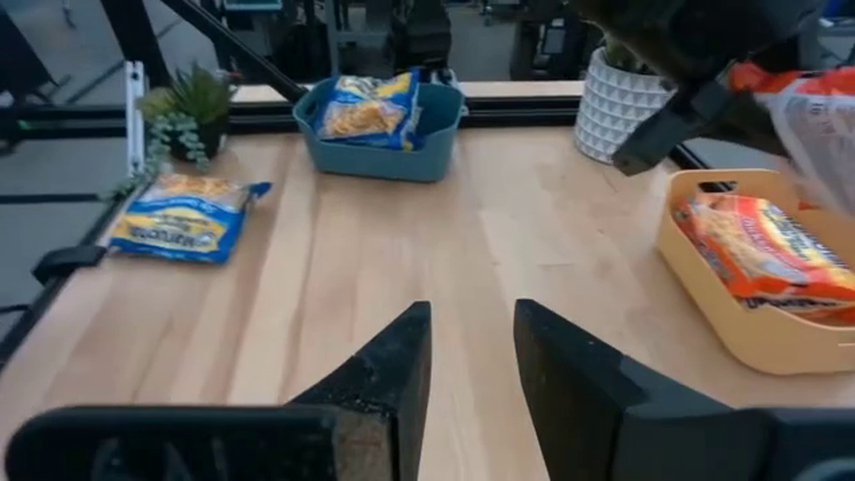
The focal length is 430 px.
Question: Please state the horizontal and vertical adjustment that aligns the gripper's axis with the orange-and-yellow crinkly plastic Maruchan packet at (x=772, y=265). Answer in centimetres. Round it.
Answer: right 26, down 8

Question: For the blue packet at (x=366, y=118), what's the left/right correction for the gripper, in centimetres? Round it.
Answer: left 8

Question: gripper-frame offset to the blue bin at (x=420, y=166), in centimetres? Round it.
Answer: left 2, down 4, forward 43

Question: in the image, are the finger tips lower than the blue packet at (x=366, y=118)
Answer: yes

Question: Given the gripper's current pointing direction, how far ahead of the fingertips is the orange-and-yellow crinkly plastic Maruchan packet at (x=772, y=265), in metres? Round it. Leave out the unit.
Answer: 0.22

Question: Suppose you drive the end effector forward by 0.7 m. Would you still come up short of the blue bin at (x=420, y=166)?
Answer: no

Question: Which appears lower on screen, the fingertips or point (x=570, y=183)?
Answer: the fingertips

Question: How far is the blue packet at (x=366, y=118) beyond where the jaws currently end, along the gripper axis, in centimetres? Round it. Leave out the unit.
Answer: 43

